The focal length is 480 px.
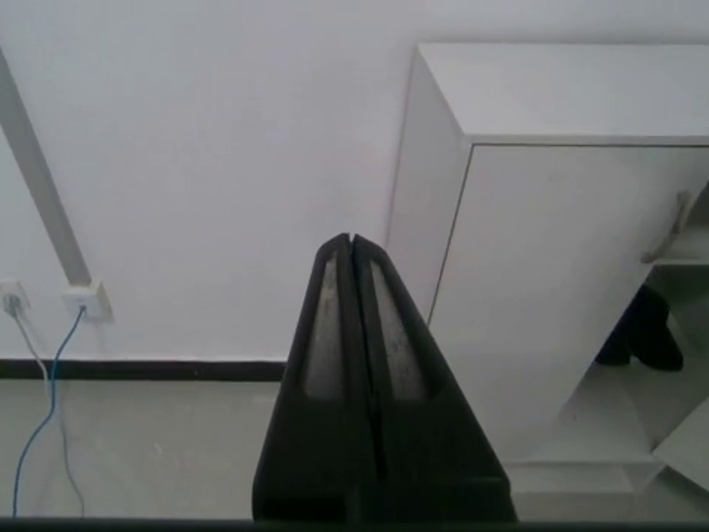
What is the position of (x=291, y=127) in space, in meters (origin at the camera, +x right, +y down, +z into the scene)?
(-0.103, -0.223, 0.782)

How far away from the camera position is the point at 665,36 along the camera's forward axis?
752 mm

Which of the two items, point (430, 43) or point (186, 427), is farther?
point (186, 427)

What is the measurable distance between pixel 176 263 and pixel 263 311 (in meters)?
0.217

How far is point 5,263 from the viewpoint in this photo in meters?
0.914

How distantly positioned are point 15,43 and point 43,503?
897 millimetres

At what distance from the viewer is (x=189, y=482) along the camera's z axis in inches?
40.31

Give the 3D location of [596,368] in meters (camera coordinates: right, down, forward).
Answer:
(0.534, 0.229, 1.126)

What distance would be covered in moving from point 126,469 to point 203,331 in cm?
34.6

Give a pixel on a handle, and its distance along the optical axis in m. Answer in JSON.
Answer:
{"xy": [680, 222], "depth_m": 0.567}

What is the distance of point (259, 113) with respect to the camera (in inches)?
29.99

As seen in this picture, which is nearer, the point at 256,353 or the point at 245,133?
the point at 245,133

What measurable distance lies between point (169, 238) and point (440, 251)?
0.561m

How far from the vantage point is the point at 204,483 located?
1024mm

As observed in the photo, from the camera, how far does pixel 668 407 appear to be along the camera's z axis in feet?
3.194

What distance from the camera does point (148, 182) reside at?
821 millimetres

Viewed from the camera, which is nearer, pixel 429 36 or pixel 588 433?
pixel 429 36

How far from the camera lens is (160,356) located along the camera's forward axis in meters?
1.131
